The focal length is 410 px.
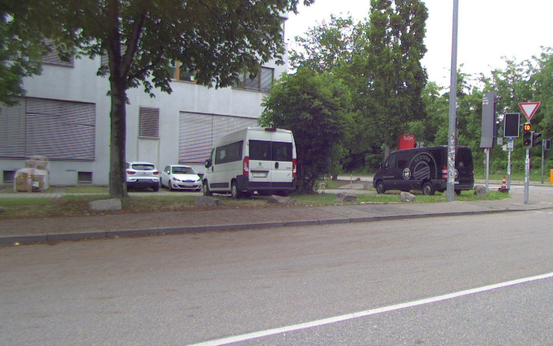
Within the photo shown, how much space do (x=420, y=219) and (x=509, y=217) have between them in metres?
3.00

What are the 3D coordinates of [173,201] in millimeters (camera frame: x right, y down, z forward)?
(-2950, 814, 12534)

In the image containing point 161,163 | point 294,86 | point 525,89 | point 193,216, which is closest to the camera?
point 193,216

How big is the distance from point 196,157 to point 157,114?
3757 mm

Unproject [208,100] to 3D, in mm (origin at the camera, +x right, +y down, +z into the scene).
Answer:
(-4698, -4930, 30052)

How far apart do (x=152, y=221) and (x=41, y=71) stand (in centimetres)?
2045

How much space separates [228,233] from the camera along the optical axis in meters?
8.94

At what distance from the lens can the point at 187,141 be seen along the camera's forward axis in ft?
97.0

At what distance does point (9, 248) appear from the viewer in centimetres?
752

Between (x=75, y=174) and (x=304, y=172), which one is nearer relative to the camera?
(x=304, y=172)

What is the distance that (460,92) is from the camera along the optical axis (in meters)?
55.7

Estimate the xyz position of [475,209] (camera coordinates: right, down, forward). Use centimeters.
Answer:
(687, 120, 1359)

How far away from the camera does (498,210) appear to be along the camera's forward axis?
531 inches

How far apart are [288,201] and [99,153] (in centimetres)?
1783

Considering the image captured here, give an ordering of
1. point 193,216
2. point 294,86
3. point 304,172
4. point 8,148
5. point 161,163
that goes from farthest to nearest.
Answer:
point 161,163, point 8,148, point 304,172, point 294,86, point 193,216

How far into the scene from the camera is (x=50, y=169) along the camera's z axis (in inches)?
1031

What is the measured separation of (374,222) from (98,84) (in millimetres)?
22208

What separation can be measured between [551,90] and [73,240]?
4135 centimetres

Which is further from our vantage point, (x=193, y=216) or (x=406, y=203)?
(x=406, y=203)

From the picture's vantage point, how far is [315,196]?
15558mm

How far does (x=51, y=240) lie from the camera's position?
8.20 meters

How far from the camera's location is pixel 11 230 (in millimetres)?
8536
